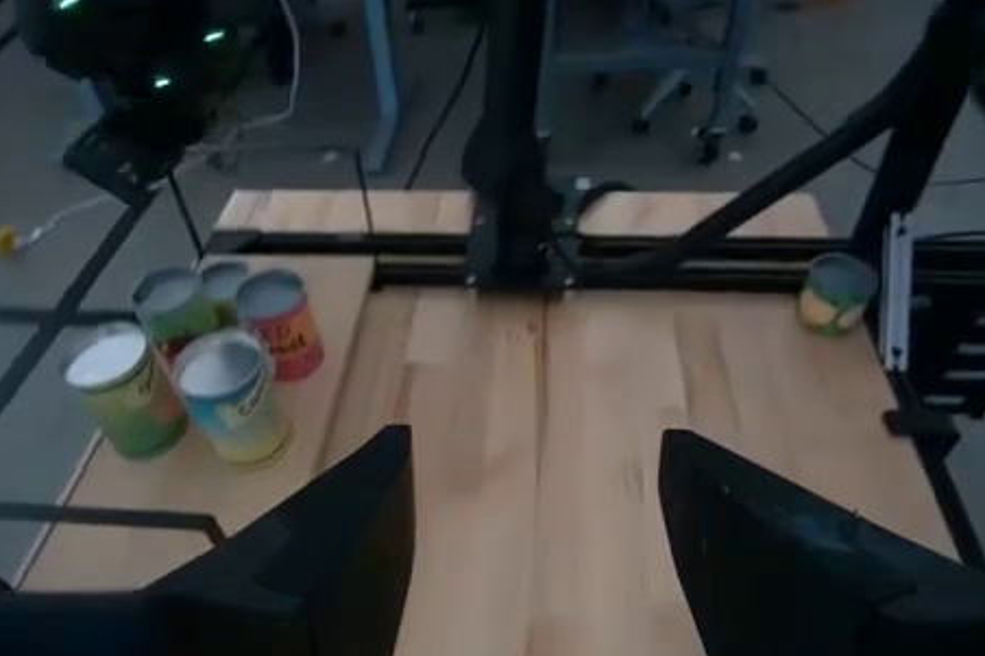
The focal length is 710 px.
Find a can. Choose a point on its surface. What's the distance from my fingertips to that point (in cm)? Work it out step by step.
Where the fingertips would meet: pixel (551, 467), depth ≈ 11.0 cm
Can: pixel (112, 369), depth ≈ 54.8 cm
Ahead = object depth − fingertip depth = 54.8 − 11.0 = 43.8 cm
Right of the fingertips ≈ -30.2 cm
Down from the fingertips ≈ 0.1 cm
Straight-line distance = √(ahead² + right² + down²) = √(43.8² + (-30.2)² + 0.1²) = 53.2 cm
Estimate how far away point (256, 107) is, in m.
2.858
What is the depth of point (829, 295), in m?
0.708
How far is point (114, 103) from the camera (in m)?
0.464
